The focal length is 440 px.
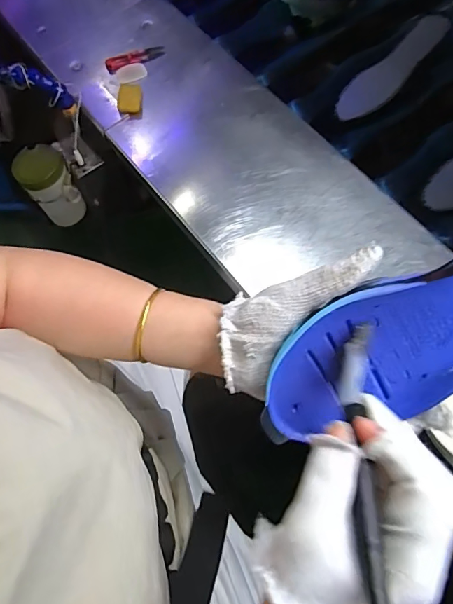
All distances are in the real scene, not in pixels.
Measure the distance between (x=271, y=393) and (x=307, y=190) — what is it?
1.189 ft

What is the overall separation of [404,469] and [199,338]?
0.161m

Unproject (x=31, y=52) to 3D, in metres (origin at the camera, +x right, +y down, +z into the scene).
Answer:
(-0.335, -0.430, 0.718)

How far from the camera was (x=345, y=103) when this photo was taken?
696mm

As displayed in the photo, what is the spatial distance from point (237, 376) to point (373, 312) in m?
0.105

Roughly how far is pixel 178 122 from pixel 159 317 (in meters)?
0.421

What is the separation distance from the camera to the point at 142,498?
0.889ft

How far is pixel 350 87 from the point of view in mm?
693

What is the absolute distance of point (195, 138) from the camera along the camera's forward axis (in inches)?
25.43

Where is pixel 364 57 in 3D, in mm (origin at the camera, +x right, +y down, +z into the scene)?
(225, -402, 709)

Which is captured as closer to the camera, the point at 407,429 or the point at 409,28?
the point at 407,429

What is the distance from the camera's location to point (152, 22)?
2.343 feet

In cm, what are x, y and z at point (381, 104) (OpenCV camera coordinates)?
(24.0, -30.6, 67.7)

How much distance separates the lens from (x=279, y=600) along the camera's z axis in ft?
0.725

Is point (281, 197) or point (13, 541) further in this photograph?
point (281, 197)

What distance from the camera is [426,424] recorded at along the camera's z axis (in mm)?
310

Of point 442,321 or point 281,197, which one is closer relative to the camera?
point 442,321

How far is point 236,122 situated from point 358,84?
0.215 meters

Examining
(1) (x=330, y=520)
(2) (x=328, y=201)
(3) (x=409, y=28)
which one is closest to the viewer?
(1) (x=330, y=520)

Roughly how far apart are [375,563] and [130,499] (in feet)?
0.423

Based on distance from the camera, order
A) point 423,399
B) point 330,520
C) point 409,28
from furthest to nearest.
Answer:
point 409,28, point 423,399, point 330,520

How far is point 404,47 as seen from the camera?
665mm

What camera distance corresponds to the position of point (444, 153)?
0.672 metres
